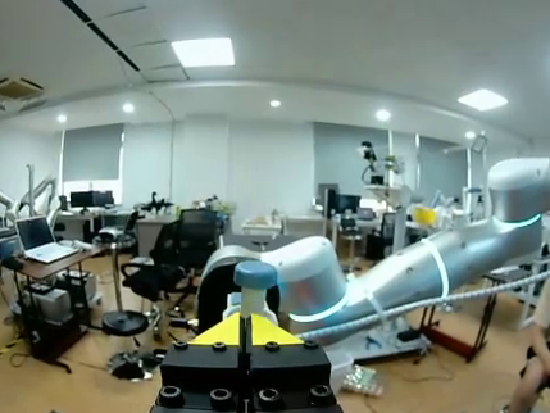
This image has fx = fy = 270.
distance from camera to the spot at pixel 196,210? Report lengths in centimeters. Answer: I'd say 290.1 centimeters.
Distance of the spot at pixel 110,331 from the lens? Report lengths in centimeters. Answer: It's about 129.2 centimeters away.
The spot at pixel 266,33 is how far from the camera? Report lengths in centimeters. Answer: 214.2 centimeters from the camera.
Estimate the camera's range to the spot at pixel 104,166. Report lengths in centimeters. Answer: Around 461.6 centimeters.
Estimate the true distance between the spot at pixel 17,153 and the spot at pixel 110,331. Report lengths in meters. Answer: It's about 4.485 meters.
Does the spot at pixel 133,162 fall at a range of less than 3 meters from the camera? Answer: nope
